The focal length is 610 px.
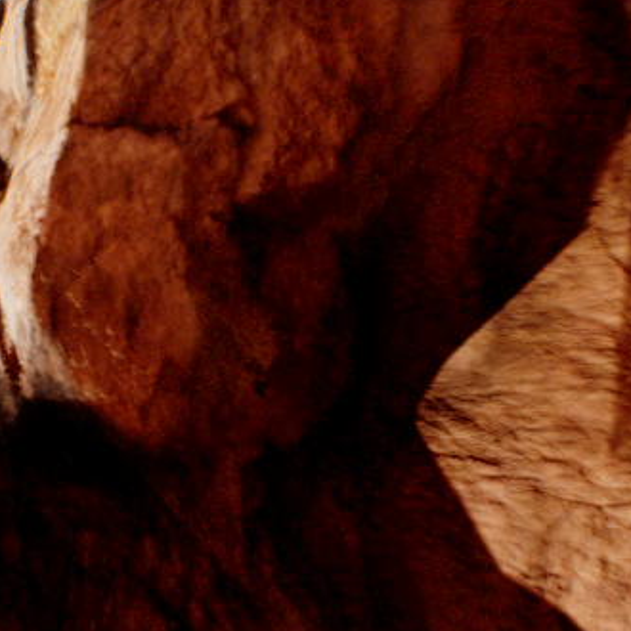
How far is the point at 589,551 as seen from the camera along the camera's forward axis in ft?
7.22

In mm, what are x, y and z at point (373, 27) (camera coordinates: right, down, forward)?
(312, -1589, 3454)

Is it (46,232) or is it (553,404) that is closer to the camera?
(553,404)

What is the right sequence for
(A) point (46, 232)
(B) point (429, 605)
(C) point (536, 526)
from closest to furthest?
(C) point (536, 526) → (B) point (429, 605) → (A) point (46, 232)

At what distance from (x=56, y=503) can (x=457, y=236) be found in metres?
2.55

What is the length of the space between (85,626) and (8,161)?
11.8ft

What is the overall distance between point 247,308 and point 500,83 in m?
1.62

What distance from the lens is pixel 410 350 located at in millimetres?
3035

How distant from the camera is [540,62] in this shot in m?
2.93

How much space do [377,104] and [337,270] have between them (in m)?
0.95

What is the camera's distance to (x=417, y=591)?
2695mm

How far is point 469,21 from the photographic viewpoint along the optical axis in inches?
127

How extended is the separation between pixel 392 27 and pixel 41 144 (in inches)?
85.9

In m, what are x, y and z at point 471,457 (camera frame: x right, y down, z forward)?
(0.64, 0.59, 2.58)

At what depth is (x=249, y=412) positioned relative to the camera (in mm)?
3200

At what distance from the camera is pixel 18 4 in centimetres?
512

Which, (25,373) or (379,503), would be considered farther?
(25,373)

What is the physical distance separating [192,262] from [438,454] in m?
1.47

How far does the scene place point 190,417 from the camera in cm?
314

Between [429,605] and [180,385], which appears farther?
[180,385]

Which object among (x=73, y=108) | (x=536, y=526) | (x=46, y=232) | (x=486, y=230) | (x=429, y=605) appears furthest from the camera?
(x=73, y=108)

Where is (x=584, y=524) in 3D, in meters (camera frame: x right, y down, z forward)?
(0.94, 0.74, 2.21)

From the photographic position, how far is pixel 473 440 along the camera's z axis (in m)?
2.59
